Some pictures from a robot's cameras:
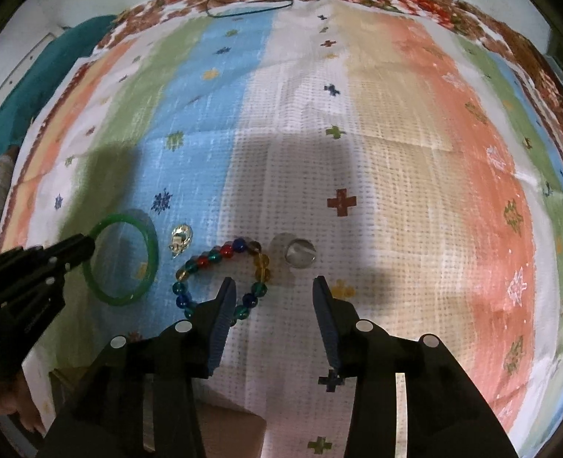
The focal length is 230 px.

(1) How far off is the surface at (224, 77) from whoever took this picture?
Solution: 0.211 m
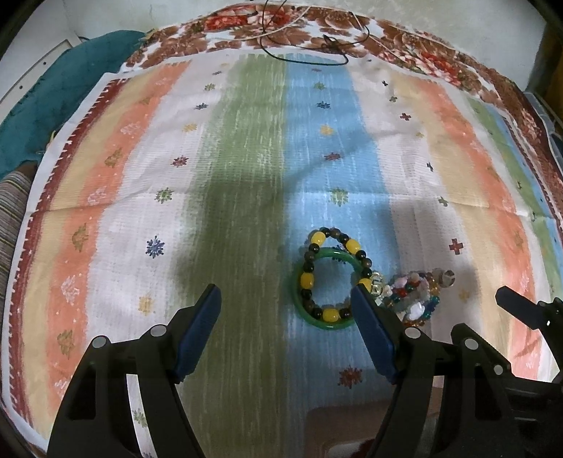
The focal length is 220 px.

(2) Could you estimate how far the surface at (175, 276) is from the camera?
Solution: 0.190 m
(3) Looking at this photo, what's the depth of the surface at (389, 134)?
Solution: 0.275 m
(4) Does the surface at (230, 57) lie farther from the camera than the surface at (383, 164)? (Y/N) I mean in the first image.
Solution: Y
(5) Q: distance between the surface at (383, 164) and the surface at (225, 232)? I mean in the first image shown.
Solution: 0.126 m
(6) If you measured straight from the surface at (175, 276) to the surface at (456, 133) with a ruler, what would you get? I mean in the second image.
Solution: 0.508 m
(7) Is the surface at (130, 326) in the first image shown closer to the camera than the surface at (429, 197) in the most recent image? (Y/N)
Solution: Y
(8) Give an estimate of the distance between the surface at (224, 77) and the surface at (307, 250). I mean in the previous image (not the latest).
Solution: 0.212 m
